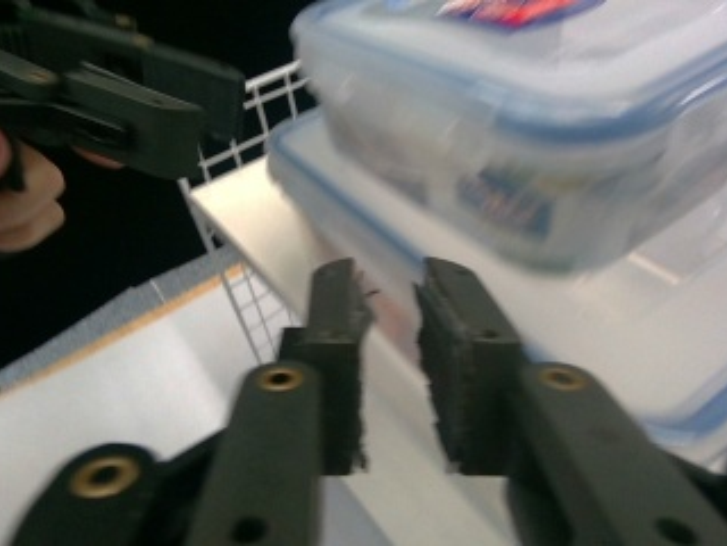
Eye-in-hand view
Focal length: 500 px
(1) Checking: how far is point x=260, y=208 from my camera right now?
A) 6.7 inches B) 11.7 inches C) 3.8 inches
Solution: B
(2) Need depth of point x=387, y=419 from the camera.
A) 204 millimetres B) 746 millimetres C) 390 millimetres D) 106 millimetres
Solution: C
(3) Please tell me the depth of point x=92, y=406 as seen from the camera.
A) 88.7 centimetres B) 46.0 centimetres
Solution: B
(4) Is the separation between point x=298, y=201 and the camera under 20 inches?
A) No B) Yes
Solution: B
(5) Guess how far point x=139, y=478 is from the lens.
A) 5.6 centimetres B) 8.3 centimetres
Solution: A
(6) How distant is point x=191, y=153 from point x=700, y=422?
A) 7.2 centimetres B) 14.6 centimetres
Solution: B
